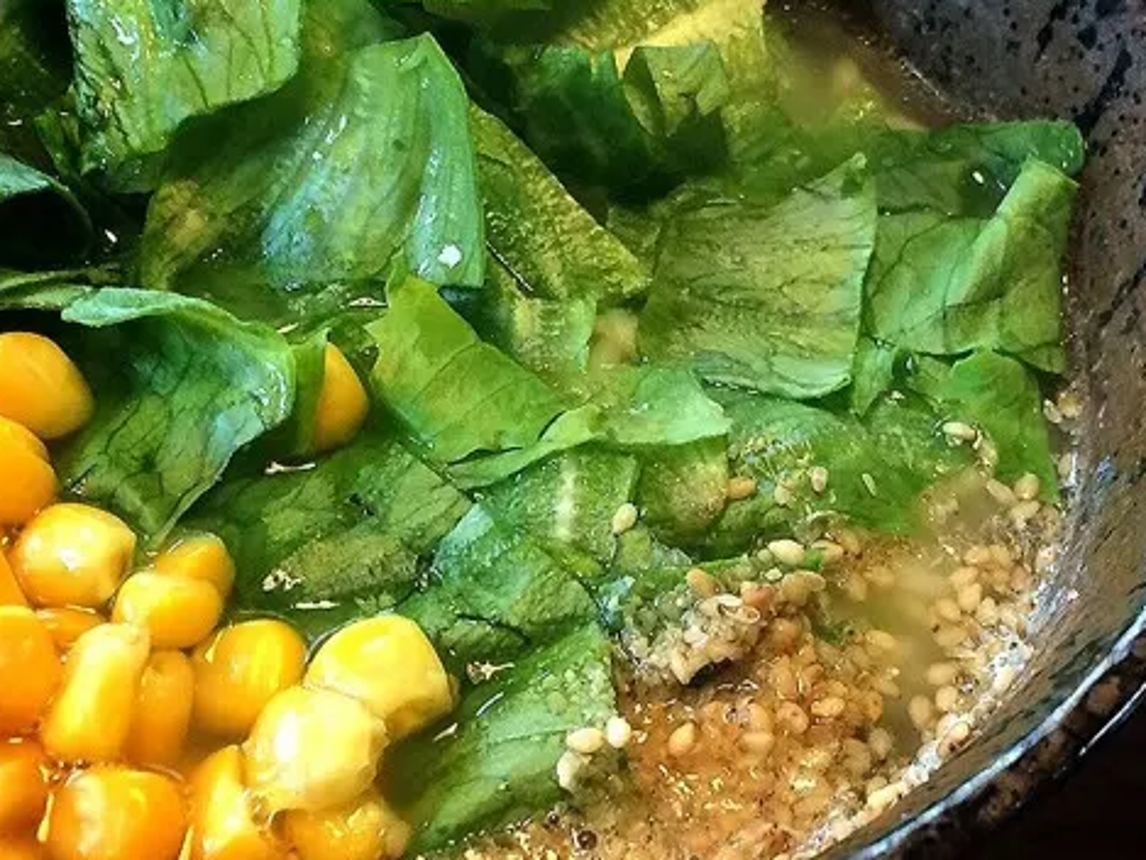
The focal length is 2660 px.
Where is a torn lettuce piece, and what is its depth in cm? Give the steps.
Pixel: (326, 179)
Edge pixels: (142, 277), (467, 103)
Size in the image = sqrt((467 - 142)^2 + (277 - 103)^2) = 369 px
Physical size ≈ 2.9 cm
Depth = focal length * physical size / size in the image = 2660 * 2.9 / 369 = 20.9 cm
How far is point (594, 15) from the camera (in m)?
0.224
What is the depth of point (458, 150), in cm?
20.4
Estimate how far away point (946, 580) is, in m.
0.203
